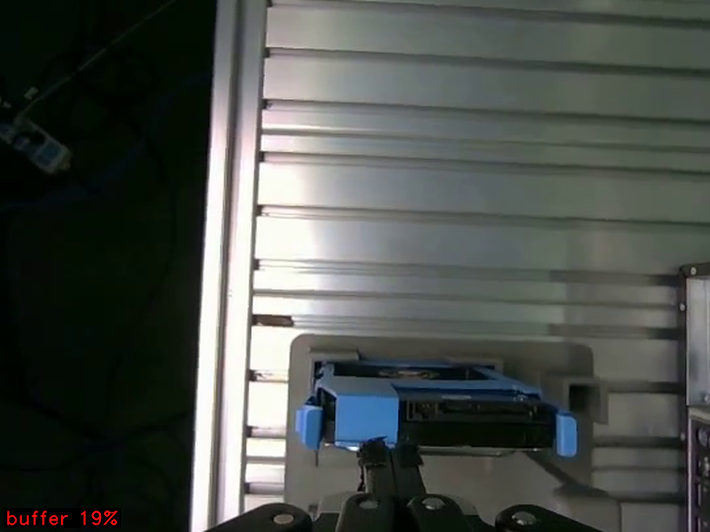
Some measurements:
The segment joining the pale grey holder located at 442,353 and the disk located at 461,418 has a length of 0.15 meters.
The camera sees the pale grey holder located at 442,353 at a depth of 0.37 meters.
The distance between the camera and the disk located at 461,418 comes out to 0.22 meters.
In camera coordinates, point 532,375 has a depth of 0.37 meters.
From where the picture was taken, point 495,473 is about 0.36 meters away.
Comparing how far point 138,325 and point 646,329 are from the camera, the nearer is point 646,329.
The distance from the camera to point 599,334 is 0.38 meters.
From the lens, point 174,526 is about 1.17 meters away.
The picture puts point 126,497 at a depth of 1.17 meters.
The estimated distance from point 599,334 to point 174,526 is 1.13 meters.
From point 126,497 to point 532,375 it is 1.13 meters.
